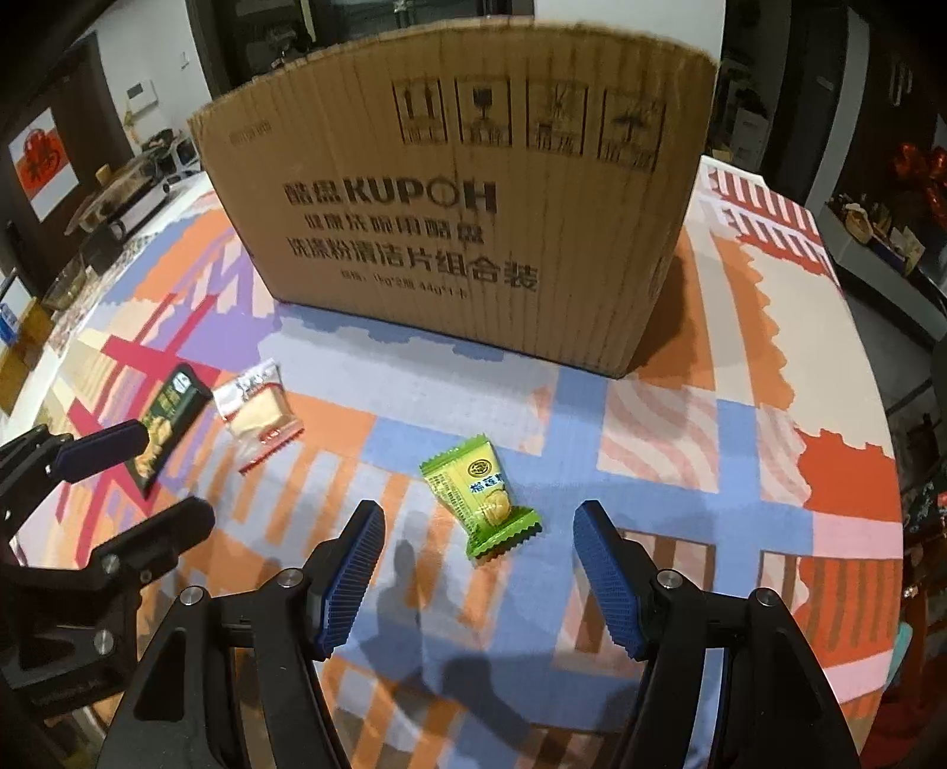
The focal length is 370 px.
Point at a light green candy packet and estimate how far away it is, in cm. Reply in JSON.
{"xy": [483, 500], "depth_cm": 13.3}
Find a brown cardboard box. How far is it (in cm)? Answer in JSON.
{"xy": [462, 196], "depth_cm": 11.2}
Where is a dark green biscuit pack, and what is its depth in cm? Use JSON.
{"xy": [169, 423], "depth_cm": 16.7}
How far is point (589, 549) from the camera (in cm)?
10.3
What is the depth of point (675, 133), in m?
0.07
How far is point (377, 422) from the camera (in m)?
0.17
